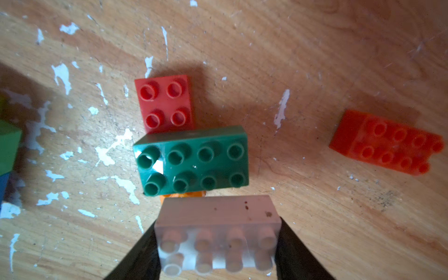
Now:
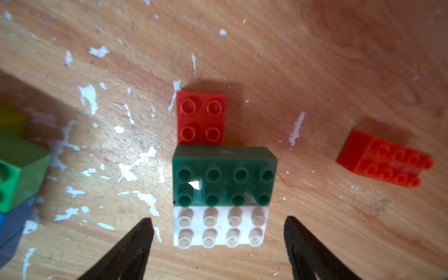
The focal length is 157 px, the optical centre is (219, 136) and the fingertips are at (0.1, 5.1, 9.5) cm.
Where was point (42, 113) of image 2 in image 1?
[18, 93]
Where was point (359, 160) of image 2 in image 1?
[352, 142]
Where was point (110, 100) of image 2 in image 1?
[83, 80]
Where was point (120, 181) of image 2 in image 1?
[97, 165]
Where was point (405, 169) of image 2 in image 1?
[409, 152]
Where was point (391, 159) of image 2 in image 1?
[390, 139]
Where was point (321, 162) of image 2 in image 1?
[312, 147]
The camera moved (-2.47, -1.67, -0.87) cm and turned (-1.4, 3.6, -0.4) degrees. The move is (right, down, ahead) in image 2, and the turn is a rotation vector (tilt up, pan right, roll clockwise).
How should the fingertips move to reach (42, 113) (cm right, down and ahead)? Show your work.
Match in image 1: (18, 93)
Lens distortion: small
Without the rotation = (18, 93) rotated by (1.4, -3.6, 0.4) degrees = (-12, 83)
Disparity in x = -12 - 42 = -54 px
Pixels from centre = -12 - 219 = -231 px
Depth = (focal length * move right - pixels from centre * move ahead) / disparity = (157 * (-2.47) - (-231) * (-0.87)) / (-54) = (-387.79 - 200.97) / (-54) = -588.76 / (-54) = 10.9 cm
Right of the camera = (x - centre x) * depth / focal length = (42 - 219) * 10.9 / 157 = -12.3 cm
Down from the camera = (y - centre y) * depth / focal length = (113 - 136) * 10.9 / 157 = -1.6 cm
Offset = (right, down, depth) - fingertips = (-12.3, -1.6, 10.9) - (0.1, 5.1, 9.5) = (-12.4, -6.7, 1.4) cm
If I closed now, would that point be between the fingertips? no
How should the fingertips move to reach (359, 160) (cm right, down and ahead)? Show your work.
Match in image 1: (352, 142)
Lens distortion: small
Without the rotation = (352, 142) rotated by (1.4, -3.6, 0.4) degrees = (336, 139)
Disparity in x = 336 - 359 = -23 px
Pixels from centre = 336 - 219 = 117 px
Depth = (focal length * move right - pixels from centre * move ahead) / disparity = (157 * (-2.47) - 117 * (-0.87)) / (-23) = (-387.79 - (-101.79)) / (-23) = -286 / (-23) = 12.4 cm
Right of the camera = (x - centre x) * depth / focal length = (359 - 219) * 12.4 / 157 = 11.1 cm
Down from the camera = (y - centre y) * depth / focal length = (160 - 136) * 12.4 / 157 = 1.9 cm
Offset = (right, down, depth) - fingertips = (11.1, 1.9, 12.4) - (0.1, 5.1, 9.5) = (11.0, -3.2, 2.9) cm
If I closed now, would that point be between the fingertips? no
